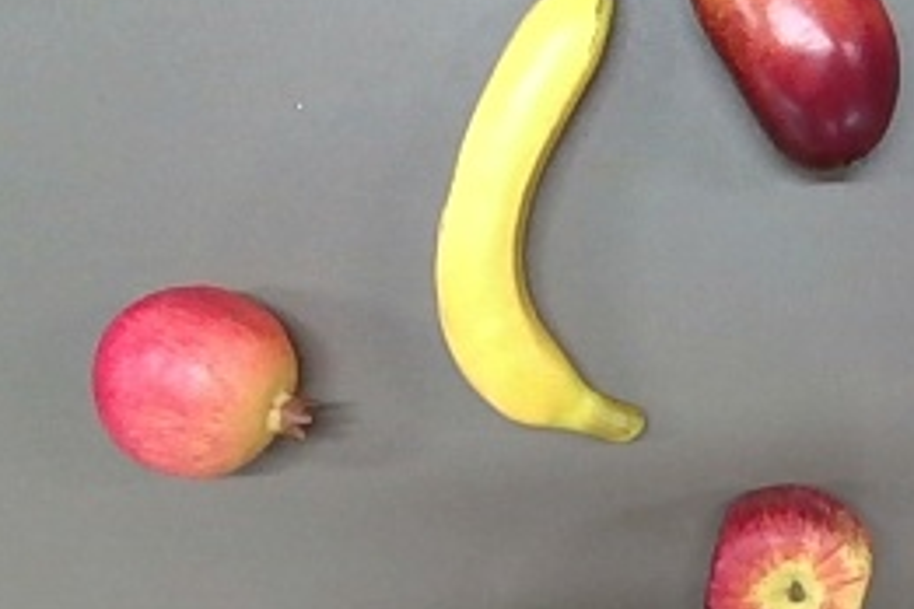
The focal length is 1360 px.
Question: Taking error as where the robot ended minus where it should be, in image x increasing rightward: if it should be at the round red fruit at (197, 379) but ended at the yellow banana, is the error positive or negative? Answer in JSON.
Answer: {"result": "positive"}

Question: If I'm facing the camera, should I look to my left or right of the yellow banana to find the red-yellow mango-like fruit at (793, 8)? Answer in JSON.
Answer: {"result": "left"}

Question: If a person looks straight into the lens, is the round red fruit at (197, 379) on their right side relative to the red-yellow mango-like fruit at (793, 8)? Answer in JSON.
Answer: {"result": "yes"}

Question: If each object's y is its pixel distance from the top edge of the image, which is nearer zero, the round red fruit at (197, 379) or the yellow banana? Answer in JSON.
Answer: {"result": "the yellow banana"}

